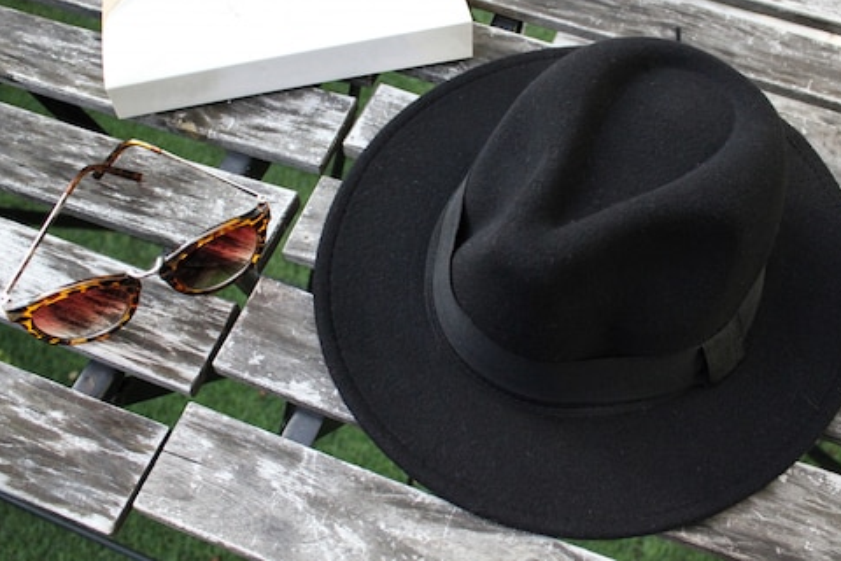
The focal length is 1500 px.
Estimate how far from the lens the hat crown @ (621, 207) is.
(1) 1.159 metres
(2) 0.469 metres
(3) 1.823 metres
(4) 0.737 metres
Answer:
(4)
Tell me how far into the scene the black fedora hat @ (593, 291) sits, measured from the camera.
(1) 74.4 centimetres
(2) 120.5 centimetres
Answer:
(1)
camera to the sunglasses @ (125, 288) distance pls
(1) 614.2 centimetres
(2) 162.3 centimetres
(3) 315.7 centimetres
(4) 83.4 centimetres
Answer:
(4)
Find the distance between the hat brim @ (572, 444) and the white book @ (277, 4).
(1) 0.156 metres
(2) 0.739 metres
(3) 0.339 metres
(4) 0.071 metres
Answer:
(3)
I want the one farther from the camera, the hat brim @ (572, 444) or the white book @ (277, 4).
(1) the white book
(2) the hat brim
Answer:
(1)
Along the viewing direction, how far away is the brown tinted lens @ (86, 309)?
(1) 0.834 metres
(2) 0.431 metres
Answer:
(1)
